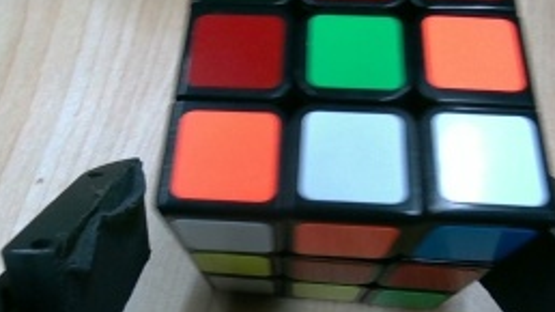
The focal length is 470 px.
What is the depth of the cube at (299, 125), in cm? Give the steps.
Actual span ≈ 5.0 cm
Opposite edges: (168, 125), (538, 125)
Span in the image = 538 − 168 = 370 px
Distance = focal length × actual span ÷ span in the image = 470 × 5.0 ÷ 370 = 6.4 cm
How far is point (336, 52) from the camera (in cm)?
6.8
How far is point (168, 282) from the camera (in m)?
0.12
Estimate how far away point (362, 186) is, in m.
0.06
